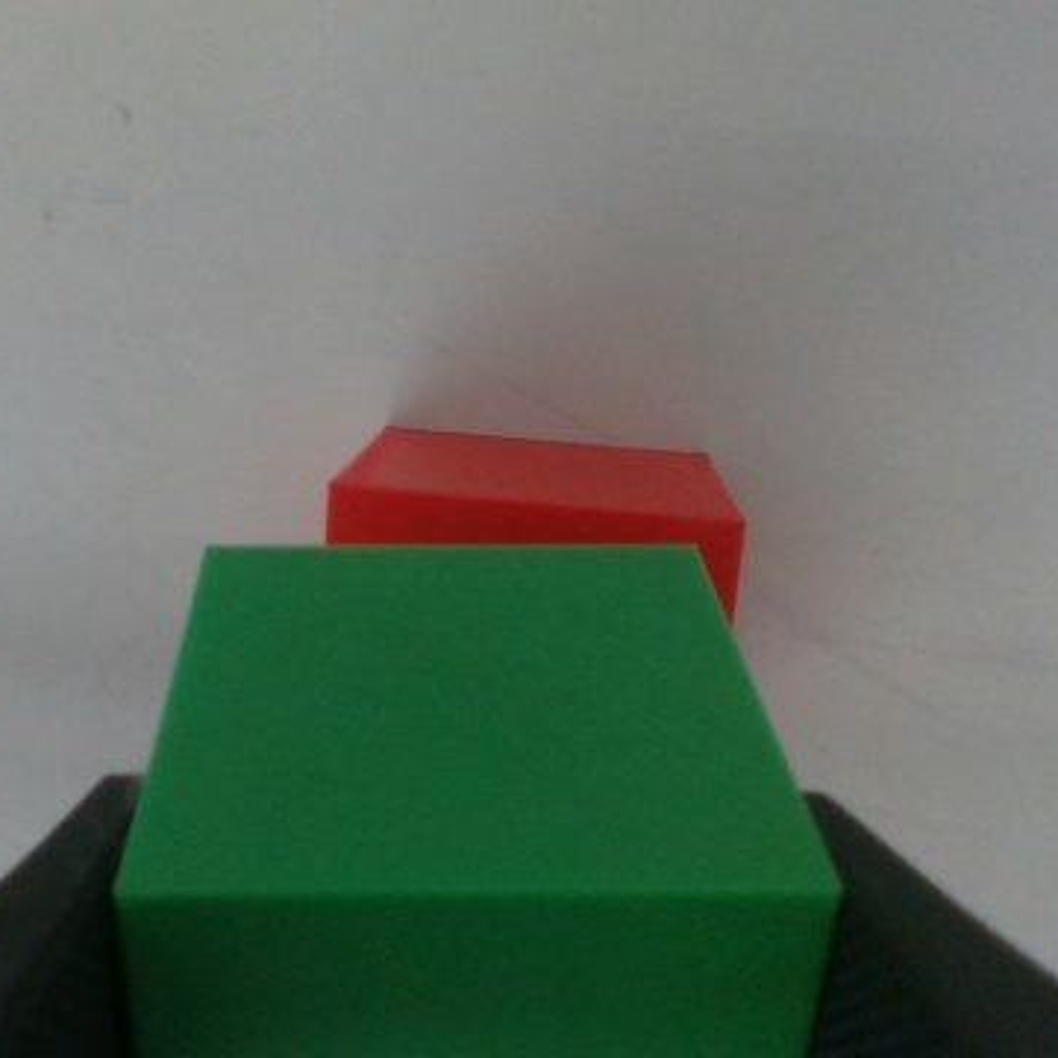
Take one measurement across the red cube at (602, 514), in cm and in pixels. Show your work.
Physical size ≈ 5.4 cm
Edge pixels: (346, 466), (745, 542)
Size in pixels = √((745 − 346)² + (542 − 466)²) = 406 px
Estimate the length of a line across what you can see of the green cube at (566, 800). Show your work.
Physical size ≈ 5.1 cm
Edge pixels: (139, 800), (803, 800)
Size in pixels = 803 − 139 = 664 px
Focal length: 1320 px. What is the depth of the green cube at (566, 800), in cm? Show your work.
Depth = focal length × physical size / size in pixels = 1320 × 5.1 / 664 = 10.1 cm
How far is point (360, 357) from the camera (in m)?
0.199
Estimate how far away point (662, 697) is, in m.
0.113
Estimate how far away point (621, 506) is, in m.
0.162
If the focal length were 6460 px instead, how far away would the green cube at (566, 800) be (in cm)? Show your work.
Depth = focal length × physical size / size in pixels = 6460 × 5.1 / 664 = 49.6 cm
